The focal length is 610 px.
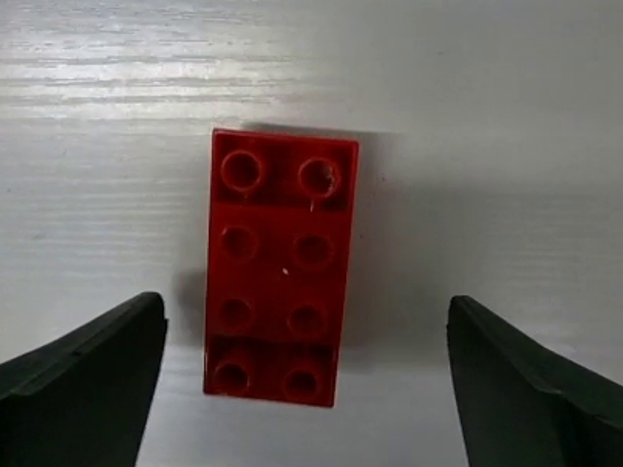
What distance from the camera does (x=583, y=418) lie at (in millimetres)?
74

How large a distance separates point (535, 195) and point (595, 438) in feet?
0.28

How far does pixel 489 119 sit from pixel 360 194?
35 millimetres

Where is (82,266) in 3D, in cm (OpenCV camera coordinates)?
(-5.9, 0.9, 15.9)

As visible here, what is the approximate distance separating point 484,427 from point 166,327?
0.262 ft

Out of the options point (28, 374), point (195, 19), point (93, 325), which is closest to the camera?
point (28, 374)

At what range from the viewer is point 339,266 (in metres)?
0.13

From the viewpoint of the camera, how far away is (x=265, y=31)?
5.53 inches

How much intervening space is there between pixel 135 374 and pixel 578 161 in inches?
4.41

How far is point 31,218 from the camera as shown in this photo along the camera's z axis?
0.16m

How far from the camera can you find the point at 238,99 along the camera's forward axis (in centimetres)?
14.5

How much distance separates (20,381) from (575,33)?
0.13 m

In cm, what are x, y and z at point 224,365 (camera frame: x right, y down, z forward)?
(-2.0, 3.0, 14.1)

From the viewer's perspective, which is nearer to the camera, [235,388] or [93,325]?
[93,325]

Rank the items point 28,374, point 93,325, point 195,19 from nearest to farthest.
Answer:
1. point 28,374
2. point 93,325
3. point 195,19

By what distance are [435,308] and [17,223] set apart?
109 mm

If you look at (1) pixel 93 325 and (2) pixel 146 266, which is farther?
(2) pixel 146 266

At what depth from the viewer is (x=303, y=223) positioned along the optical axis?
0.13 metres

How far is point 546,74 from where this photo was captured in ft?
0.45

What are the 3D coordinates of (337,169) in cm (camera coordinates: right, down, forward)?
(0.6, -1.3, 12.7)

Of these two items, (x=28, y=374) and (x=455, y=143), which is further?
(x=455, y=143)

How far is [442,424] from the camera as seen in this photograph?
0.16m

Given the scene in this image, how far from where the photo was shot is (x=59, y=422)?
9.5cm
